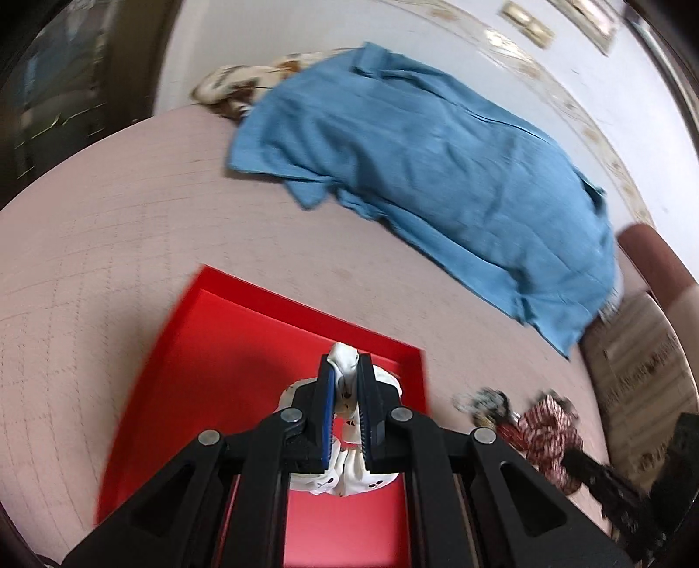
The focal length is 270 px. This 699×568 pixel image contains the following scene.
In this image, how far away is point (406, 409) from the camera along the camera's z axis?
3.19 inches

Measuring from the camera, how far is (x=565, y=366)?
1.606ft

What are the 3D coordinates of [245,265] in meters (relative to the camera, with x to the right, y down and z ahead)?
(-0.111, -0.030, 0.280)

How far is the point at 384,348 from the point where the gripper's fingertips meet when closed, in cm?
14.7

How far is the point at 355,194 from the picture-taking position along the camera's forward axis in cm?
48.0

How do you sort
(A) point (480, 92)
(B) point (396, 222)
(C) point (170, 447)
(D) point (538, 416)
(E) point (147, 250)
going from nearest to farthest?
1. (C) point (170, 447)
2. (E) point (147, 250)
3. (D) point (538, 416)
4. (B) point (396, 222)
5. (A) point (480, 92)

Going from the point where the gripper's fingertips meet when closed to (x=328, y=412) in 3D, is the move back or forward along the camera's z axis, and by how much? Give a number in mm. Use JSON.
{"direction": "back", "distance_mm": 47}

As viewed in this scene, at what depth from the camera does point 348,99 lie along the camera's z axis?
1.457ft

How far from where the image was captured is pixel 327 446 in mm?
71

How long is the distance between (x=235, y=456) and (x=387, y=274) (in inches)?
13.57

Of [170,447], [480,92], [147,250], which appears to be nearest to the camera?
[170,447]

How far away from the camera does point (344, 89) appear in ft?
1.485

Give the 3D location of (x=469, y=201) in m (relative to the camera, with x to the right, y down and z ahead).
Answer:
(0.226, -0.169, 0.438)

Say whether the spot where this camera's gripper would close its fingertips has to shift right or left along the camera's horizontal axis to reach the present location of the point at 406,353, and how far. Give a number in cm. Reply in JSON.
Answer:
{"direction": "right", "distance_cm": 6.3}

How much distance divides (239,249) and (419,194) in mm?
322

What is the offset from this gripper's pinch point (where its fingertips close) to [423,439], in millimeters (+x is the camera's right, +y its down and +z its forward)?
(22, 7, -64)

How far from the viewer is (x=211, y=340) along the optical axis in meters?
0.205

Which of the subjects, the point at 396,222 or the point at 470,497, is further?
the point at 396,222

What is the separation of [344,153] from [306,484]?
46.3cm

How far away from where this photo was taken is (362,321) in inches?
12.10

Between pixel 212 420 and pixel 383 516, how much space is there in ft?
0.531

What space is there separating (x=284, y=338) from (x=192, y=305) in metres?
0.092

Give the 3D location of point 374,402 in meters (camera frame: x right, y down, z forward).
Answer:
(0.009, 0.037, 0.086)

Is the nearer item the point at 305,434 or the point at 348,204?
the point at 305,434

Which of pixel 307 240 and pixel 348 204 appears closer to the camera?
pixel 307 240

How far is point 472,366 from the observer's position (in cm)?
34.4

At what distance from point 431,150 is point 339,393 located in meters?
0.474
